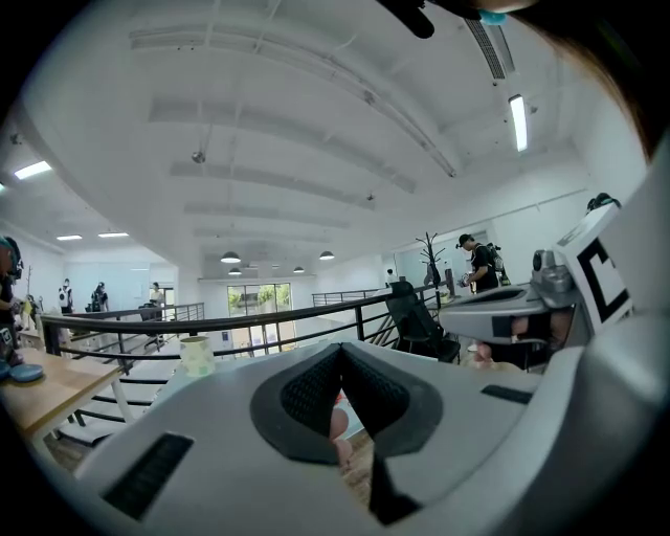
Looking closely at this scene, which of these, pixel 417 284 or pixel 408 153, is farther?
pixel 417 284

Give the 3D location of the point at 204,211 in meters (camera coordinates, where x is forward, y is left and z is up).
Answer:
(3.353, 3.530, 1.429)

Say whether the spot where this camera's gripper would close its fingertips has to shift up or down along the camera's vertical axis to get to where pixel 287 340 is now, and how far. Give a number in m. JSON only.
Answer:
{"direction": "down", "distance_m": 0.538}

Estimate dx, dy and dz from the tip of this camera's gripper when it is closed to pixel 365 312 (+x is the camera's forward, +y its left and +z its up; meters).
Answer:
(3.547, -0.668, -1.068)

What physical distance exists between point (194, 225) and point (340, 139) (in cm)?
477.6

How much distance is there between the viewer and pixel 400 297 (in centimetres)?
168.9

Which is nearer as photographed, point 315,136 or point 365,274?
point 315,136

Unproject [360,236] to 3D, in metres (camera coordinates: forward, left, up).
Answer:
(5.574, -0.827, 1.064)

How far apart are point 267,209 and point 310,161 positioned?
2122mm

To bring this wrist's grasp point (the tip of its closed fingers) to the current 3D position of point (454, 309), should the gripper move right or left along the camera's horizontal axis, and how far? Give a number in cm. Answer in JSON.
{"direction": "right", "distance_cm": 10.1}

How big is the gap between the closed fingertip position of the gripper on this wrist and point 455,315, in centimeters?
9.9

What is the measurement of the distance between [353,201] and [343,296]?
3308 mm

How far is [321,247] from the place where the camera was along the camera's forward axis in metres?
6.62

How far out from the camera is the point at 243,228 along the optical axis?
4.71 meters

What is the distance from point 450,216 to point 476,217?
0.64 metres

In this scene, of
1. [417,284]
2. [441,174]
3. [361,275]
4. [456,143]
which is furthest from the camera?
[361,275]

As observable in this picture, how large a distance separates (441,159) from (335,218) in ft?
11.81

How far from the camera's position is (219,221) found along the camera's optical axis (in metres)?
4.04

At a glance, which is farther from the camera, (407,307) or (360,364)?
(407,307)

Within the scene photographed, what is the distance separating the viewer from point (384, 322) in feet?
11.93

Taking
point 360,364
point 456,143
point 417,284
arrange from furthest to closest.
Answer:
point 417,284 → point 456,143 → point 360,364

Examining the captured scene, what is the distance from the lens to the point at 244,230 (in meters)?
4.81

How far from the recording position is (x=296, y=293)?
6.27 m

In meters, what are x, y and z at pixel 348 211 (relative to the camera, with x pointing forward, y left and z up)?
(5.047, -0.346, 1.772)

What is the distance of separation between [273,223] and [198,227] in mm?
2461

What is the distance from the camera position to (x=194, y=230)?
12.985 ft

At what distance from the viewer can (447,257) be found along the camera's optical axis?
4.12m
